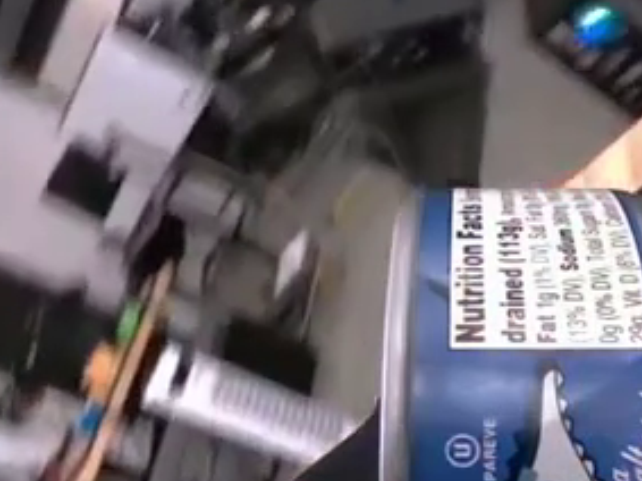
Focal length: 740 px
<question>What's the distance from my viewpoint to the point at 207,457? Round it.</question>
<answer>approximately 3.8 m</answer>
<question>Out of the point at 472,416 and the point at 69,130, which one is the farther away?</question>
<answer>the point at 69,130</answer>
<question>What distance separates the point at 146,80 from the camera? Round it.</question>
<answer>approximately 4.6 m</answer>
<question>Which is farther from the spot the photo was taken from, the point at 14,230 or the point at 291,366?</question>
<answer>the point at 14,230</answer>
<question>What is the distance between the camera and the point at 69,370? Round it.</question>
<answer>approximately 4.0 m</answer>
